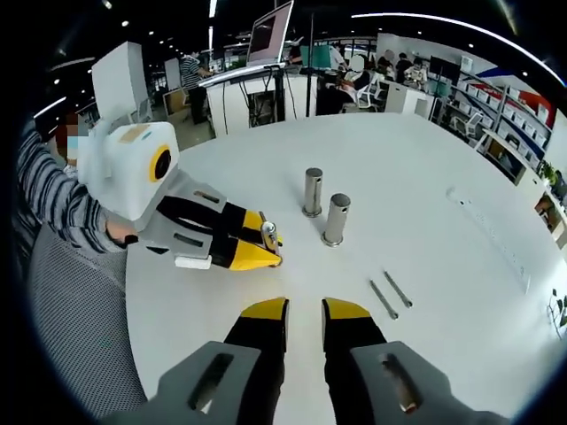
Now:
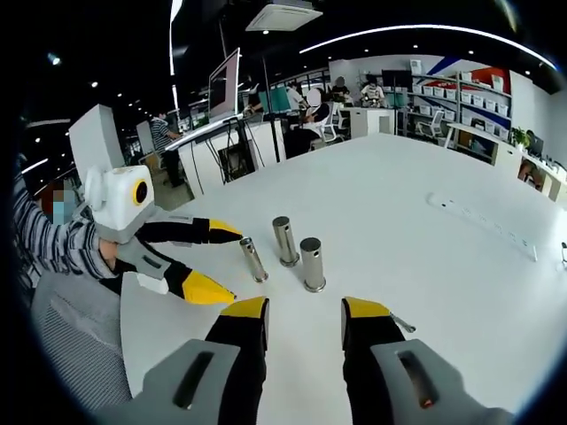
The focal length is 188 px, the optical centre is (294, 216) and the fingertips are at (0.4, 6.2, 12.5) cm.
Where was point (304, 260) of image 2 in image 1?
[330, 213]
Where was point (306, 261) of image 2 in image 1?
[332, 215]
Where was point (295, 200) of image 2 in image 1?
[324, 155]
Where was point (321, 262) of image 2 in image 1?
[345, 219]
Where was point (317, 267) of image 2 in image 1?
[340, 223]
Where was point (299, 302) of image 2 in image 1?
[315, 255]
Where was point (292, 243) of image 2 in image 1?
[319, 196]
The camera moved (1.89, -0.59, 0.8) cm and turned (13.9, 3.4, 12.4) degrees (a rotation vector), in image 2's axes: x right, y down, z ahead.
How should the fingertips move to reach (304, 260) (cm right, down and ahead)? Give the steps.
Same point in image 1: (330, 213)
Lens distortion: small
Corrected for the turn = (330, 213) rotated by (-13.9, -3.4, -12.4) degrees = (323, 252)
Parallax in x = 323 − 304 = 19 px
Pixels from centre = 323 − 294 = 29 px
Depth = (focal length × move right − pixels from centre × move ahead) / parallax = (188 × 1.89 − 29 × 0.8) / 19 = (355.32 − 23.2) / 19 = 332.12 / 19 = 17.5 cm
Right of the camera = (x − centre x) × depth / focal length = (304 − 294) × 17.5 / 188 = 0.9 cm
Down from the camera = (y − centre y) × depth / focal length = (260 − 216) × 17.5 / 188 = 4.1 cm
Offset = (right, down, depth) − fingertips = (0.9, 4.1, 17.5) − (0.4, 6.2, 12.5) = (0.5, -2.1, 5.0) cm
If I closed now, would that point be between the fingertips? no
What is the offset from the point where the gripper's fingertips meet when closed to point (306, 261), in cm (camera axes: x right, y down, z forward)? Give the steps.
Same point in image 1: (332, 215)
Lens distortion: small
Corrected for the turn = (332, 215) rotated by (-13.9, -3.4, -12.4) degrees = (325, 254)
Parallax in x = 325 − 306 = 19 px
Pixels from centre = 325 − 294 = 31 px
Depth = (focal length × move right − pixels from centre × move ahead) / parallax = (188 × 1.89 − 31 × 0.8) / 19 = (355.32 − 24.8) / 19 = 330.52 / 19 = 17.4 cm
Right of the camera = (x − centre x) × depth / focal length = (306 − 294) × 17.4 / 188 = 1.1 cm
Down from the camera = (y − centre y) × depth / focal length = (261 − 216) × 17.4 / 188 = 4.2 cm
Offset = (right, down, depth) − fingertips = (1.1, 4.2, 17.4) − (0.4, 6.2, 12.5) = (0.7, -2.0, 4.9) cm
If I closed now, would that point be between the fingertips? no
